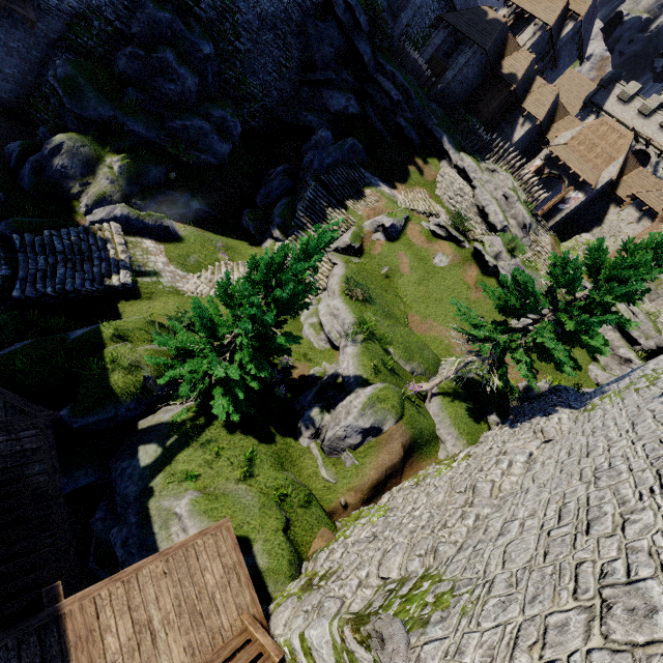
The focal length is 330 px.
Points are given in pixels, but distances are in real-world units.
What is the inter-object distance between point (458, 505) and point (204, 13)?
2983 cm

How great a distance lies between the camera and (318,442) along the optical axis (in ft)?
39.5

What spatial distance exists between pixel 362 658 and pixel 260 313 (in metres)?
7.25

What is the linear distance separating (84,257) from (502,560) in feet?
59.4

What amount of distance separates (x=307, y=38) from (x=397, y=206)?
1427cm

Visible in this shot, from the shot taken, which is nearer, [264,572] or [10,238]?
[264,572]

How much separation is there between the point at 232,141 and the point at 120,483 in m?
24.1

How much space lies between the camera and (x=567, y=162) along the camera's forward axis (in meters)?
30.7

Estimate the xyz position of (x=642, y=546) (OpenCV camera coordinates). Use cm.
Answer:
(343, 237, 365)

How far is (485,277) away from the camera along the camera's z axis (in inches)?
898

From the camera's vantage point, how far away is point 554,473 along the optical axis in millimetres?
7430

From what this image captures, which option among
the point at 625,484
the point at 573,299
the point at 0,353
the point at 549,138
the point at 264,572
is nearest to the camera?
the point at 625,484

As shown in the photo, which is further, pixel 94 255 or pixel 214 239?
pixel 214 239

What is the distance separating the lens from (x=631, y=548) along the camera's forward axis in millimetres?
3721

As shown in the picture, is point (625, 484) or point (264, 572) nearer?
point (625, 484)

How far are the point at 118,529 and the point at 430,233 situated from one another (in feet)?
78.0

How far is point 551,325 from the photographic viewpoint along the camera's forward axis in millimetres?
11750

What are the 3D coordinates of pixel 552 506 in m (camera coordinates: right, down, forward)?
(3.95, 3.12, 5.92)

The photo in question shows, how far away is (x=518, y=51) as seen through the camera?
32344mm

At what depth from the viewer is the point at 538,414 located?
12.7m

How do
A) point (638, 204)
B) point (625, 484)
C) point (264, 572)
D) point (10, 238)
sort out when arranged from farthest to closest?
point (638, 204), point (10, 238), point (264, 572), point (625, 484)

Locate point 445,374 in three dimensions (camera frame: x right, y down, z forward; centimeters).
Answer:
(480, 180, 1391)

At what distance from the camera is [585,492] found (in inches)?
224
